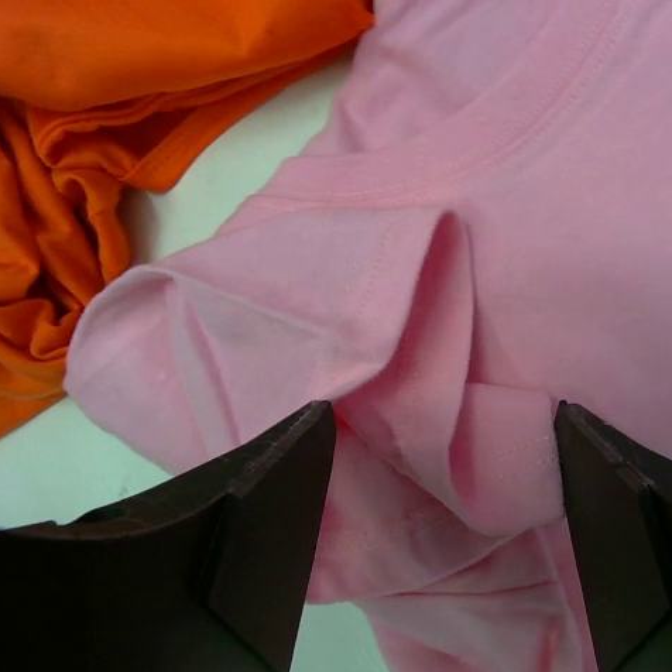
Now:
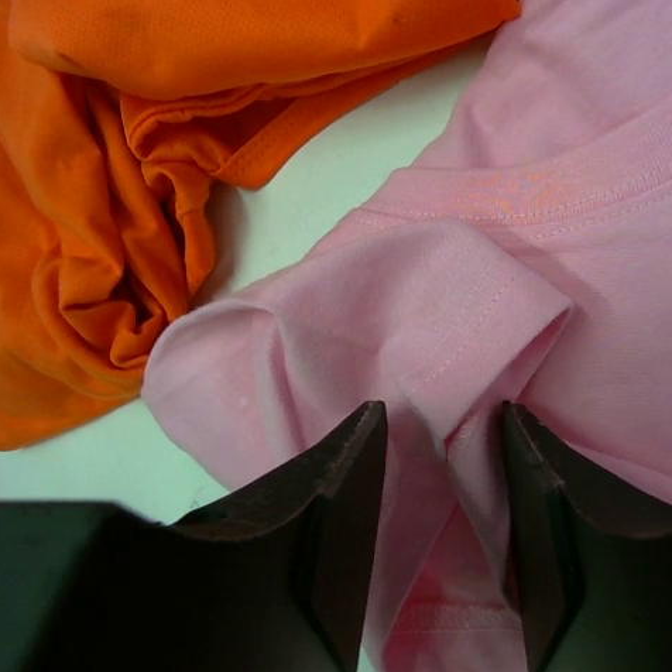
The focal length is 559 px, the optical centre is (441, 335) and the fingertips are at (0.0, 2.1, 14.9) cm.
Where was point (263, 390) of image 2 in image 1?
[182, 357]
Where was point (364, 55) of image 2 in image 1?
[248, 63]
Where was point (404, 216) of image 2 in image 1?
[293, 197]
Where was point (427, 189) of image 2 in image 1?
[311, 173]
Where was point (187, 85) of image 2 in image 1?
[90, 96]
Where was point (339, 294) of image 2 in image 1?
[245, 264]
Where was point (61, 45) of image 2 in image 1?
out of view
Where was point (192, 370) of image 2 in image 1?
[112, 352]
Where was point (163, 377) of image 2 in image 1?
[84, 362]
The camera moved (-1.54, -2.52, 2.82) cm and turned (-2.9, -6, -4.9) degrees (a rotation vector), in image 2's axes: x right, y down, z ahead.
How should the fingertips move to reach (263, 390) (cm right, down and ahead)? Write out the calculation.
Match in image 1: (182, 357)
Lens distortion: small
Corrected for the turn = (182, 357) rotated by (2.9, 6, 4.9) degrees = (250, 310)
Parallax in y = 310 − 390 = -80 px
Pixels from centre = 310 − 335 = -25 px
Depth = (focal length × move down − pixels from centre × move ahead) / parallax = (559 × (-2.52) − (-25) × 2.82) / (-80) = (-1408.68 − (-70.5)) / (-80) = -1338.18 / (-80) = 16.7 cm
Right of the camera = (x − centre x) × depth / focal length = (263 − 441) × 16.7 / 559 = -5.3 cm
Down from the camera = (y − centre y) × depth / focal length = (390 − 335) × 16.7 / 559 = 1.6 cm
Offset = (right, down, depth) − fingertips = (-5.3, 1.6, 16.7) − (0.0, 2.1, 14.9) = (-5.3, -0.5, 1.8) cm
Between the fingers? no
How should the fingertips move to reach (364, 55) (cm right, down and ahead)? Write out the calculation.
Match in image 1: (248, 63)
Lens distortion: small, but the parallax is too slight for a reliable depth
Depth ≈ 15.4 cm
Right of the camera = (x − centre x) × depth / focal length = (364 − 441) × 15.4 / 559 = -2.1 cm
Down from the camera = (y − centre y) × depth / focal length = (55 − 335) × 15.4 / 559 = -7.7 cm
Offset = (right, down, depth) − fingertips = (-2.1, -7.7, 15.4) − (0.0, 2.1, 14.9) = (-2.1, -9.8, 0.5) cm
Between the fingers? no
